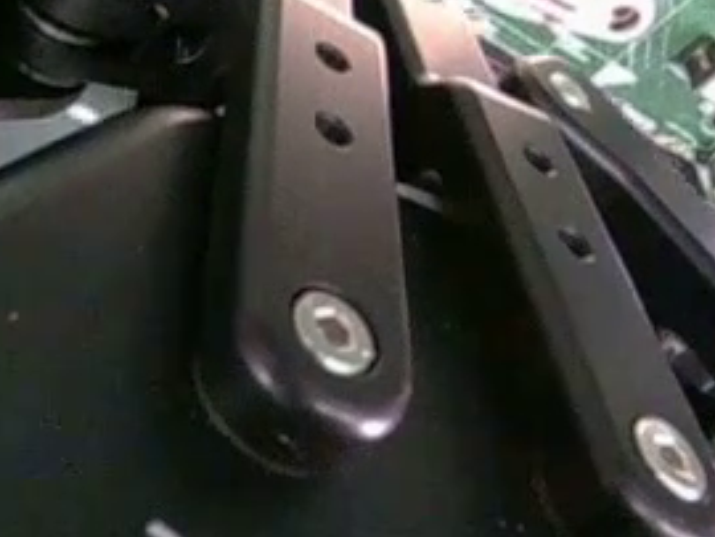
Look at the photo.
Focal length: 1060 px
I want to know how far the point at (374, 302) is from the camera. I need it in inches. About 3 in from the camera.
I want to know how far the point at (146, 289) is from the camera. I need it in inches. About 3 in from the camera.
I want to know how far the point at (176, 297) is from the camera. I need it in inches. About 3 in from the camera.
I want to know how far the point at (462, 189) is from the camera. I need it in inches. About 4 in from the camera.
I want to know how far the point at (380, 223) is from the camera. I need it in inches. About 3 in from the camera.
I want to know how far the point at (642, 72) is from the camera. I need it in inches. About 7 in from the camera.
